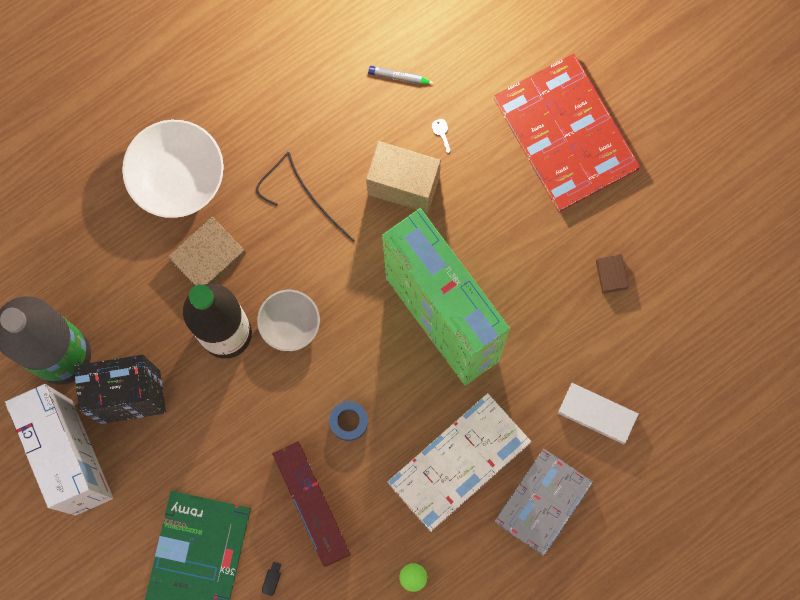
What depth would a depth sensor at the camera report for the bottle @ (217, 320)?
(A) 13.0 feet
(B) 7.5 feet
(B)
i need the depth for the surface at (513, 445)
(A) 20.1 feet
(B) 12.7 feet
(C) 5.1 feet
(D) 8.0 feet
(D)
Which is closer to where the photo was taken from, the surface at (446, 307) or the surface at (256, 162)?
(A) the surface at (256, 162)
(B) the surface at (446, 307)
(B)
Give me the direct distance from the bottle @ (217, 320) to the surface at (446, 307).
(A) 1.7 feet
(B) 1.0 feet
(B)
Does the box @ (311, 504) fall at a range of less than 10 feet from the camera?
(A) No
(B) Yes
(B)
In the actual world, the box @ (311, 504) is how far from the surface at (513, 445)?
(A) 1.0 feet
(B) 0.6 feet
(A)
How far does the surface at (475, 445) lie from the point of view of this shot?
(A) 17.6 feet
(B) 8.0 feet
(B)
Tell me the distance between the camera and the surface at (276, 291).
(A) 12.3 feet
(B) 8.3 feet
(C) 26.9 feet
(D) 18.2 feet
(B)
